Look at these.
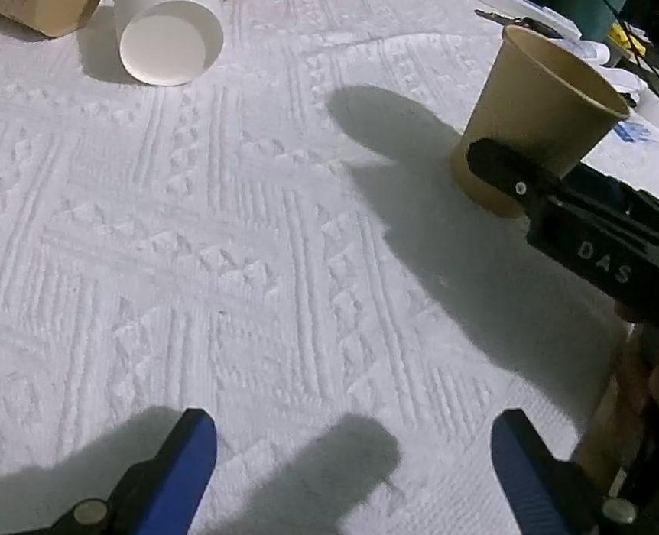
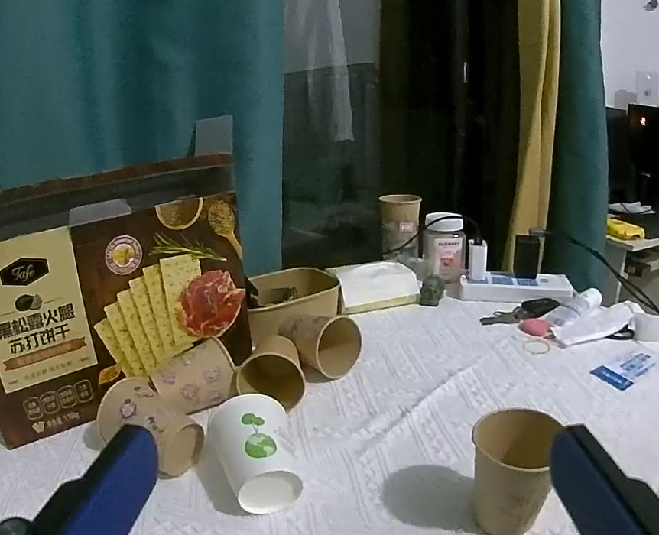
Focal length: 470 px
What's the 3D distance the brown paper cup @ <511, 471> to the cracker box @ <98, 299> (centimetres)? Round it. 41 centimeters
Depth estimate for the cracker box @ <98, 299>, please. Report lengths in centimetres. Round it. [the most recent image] 44 centimeters
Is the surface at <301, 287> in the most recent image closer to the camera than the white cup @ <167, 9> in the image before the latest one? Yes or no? no
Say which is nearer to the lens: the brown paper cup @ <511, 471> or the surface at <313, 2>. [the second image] the brown paper cup @ <511, 471>
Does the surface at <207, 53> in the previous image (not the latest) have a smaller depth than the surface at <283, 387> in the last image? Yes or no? yes
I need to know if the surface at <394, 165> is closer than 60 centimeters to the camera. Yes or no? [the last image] no
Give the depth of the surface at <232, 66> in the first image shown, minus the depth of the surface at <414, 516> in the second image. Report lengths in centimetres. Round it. -8 centimeters
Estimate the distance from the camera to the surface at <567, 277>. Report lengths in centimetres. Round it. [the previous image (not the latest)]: 23 centimeters
